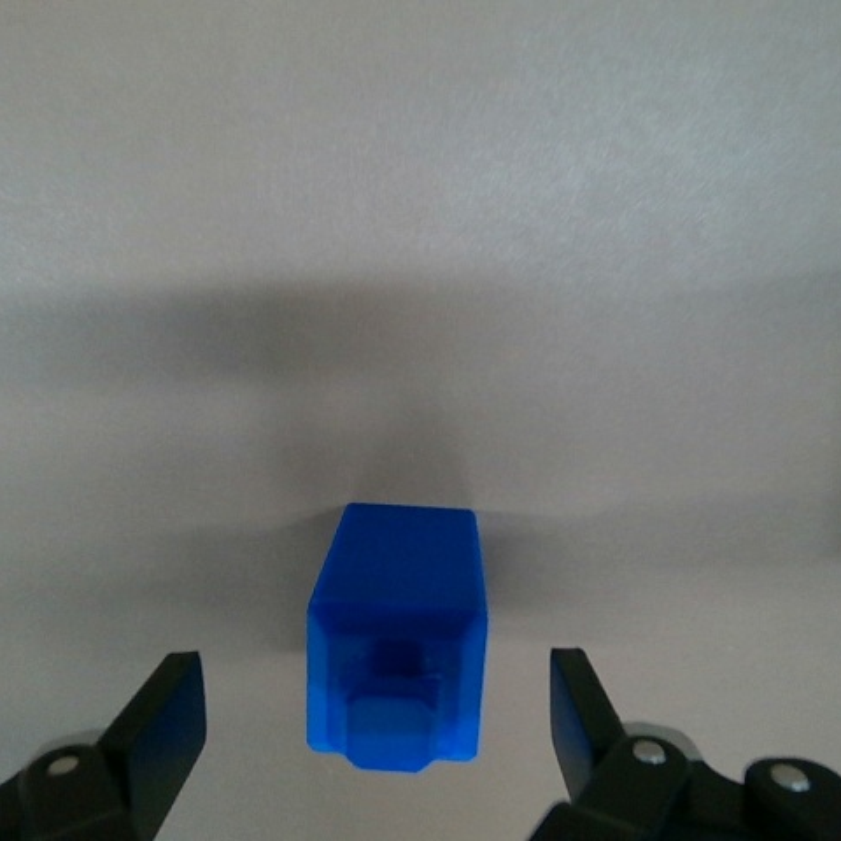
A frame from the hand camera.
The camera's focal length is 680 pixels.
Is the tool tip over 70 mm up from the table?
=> Yes.
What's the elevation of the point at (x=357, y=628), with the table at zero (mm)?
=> Its height is 68 mm.
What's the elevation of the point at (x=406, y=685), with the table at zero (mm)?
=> Its height is 77 mm.
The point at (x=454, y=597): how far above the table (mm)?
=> Its height is 60 mm.
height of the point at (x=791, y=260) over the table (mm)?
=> Its height is 0 mm.
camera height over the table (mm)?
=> It's 221 mm up.
